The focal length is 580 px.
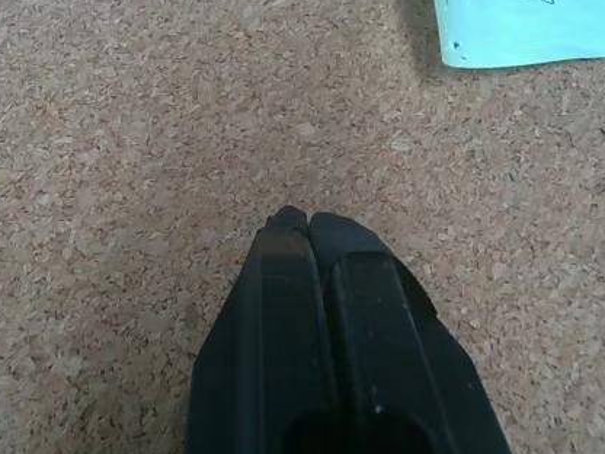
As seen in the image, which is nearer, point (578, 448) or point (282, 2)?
point (578, 448)

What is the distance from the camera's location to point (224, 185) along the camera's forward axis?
0.11 meters

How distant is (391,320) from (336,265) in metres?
0.01

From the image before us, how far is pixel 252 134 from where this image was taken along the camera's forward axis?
116mm

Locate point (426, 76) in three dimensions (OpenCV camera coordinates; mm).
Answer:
(27, -33, 124)

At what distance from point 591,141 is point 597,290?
32 millimetres

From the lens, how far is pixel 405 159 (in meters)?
0.12

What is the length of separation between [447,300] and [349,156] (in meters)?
0.03

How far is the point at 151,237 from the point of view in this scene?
0.11m

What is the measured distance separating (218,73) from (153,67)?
0.01 meters

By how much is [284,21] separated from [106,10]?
0.04 metres

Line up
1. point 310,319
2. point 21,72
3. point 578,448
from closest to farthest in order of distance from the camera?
point 310,319 → point 578,448 → point 21,72

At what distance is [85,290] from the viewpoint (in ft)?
0.33

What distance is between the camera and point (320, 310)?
69mm

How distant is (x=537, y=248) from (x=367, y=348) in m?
0.06

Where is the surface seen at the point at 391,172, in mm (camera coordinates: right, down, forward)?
(18, -11, 115)

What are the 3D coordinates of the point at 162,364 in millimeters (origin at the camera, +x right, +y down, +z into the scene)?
(-24, 23, 98)

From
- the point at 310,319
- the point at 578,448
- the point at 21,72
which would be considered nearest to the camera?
the point at 310,319

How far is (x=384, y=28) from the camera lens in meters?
0.13

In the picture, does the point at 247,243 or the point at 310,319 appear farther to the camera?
the point at 247,243

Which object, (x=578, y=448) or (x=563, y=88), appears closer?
(x=578, y=448)

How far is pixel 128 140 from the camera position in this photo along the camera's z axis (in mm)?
114

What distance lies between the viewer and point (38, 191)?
10.8cm
